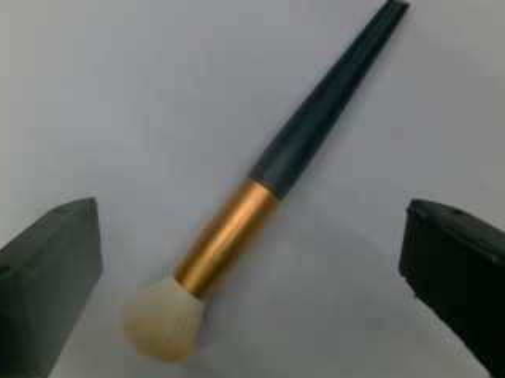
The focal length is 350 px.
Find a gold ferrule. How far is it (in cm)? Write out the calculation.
Pixel: (215, 253)
Edges: (187, 290), (264, 187)
Apparent size = √((264 − 187)² + (290 − 187)²) = 129 px
True size ≈ 4.6 cm
Depth = focal length × true size / apparent size = 350 × 4.6 / 129 = 12.5 cm
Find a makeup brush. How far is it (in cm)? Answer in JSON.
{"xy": [161, 316], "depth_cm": 11.8}
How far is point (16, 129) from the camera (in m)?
0.154
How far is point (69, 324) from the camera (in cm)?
7.8
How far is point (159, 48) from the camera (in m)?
0.151
